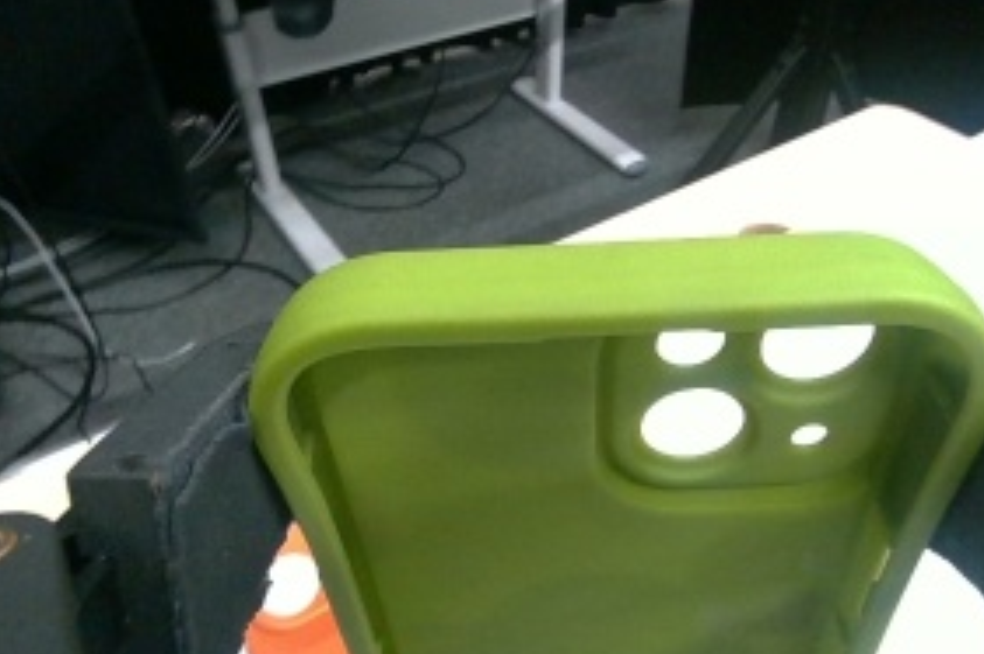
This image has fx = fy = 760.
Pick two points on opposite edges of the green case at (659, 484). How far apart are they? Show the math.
Physical size ≈ 7.1 cm
Opposite edges: (281, 484), (957, 484)
Size in the image = 957 - 281 = 676 px
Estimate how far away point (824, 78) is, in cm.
164.2
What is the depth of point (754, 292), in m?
0.069
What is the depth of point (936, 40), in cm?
142.1
